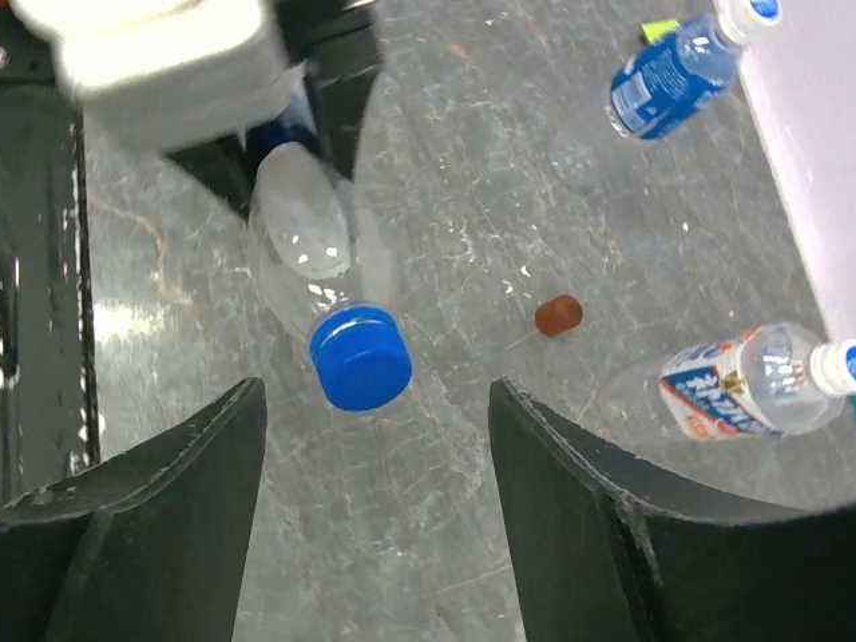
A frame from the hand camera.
Sweeping your gaze up the frame from its lower edge, which would you notice first, the bottle near (x=680, y=72) or the blue cap near (x=356, y=347)?
A. the blue cap B. the bottle
A
In image coordinates where y increases downward, which object has the smaller y value: the blue cap near (x=356, y=347) or the bottle near (x=680, y=72)?
A. the bottle B. the blue cap
A
Counting pixel columns from the left edge, does the bottle near (x=680, y=72) sit in a lower-numbered column than the blue cap near (x=356, y=347)?
A. yes B. no
B
In the OpenGL convention, where the camera looks down the negative z axis, which object has a z value nearer to zero, the blue cap near (x=356, y=347) or the bottle near (x=680, y=72)?
A. the blue cap B. the bottle
A
To make the bottle near (x=680, y=72)'s bounding box enclose the blue cap near (x=356, y=347) as well, do you extend it on the left or right side?
A. left B. right
A
